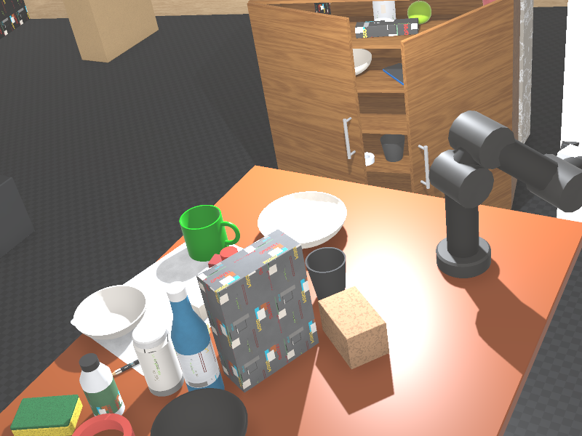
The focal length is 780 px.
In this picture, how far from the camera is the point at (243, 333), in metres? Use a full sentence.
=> The distance from the camera to the point at (243, 333) is 1.25 metres.
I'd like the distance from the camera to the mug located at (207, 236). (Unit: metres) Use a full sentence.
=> The mug located at (207, 236) sits 1.59 metres from the camera.
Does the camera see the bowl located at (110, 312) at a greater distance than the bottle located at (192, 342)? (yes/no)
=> yes
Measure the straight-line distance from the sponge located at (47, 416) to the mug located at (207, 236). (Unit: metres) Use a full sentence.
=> The distance of the sponge located at (47, 416) from the mug located at (207, 236) is about 0.48 metres.
